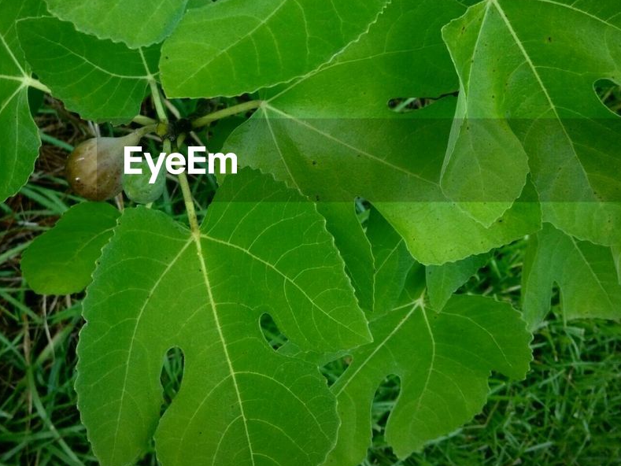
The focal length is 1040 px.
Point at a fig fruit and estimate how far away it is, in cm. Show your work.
Location: (97, 166)
Edges: (77, 192), (130, 134)
Size in pixels = √((130 - 77)² + (192 - 134)²) = 79 px
Real size ≈ 4.9 cm
Distance from the camera = focal length × real size / size in pixels = 1040 × 4.9 / 79 = 64.5 cm
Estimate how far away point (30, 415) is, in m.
0.92
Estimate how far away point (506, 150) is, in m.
0.54
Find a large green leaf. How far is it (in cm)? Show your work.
Location: (378, 134)
Edges: (330, 62), (471, 253)
Size in pixels = √((471 - 330)² + (253 - 62)²) = 237 px
Real size ≈ 13.8 cm
Distance from the camera = focal length × real size / size in pixels = 1040 × 13.8 / 237 = 60.6 cm
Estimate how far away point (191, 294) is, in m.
0.60
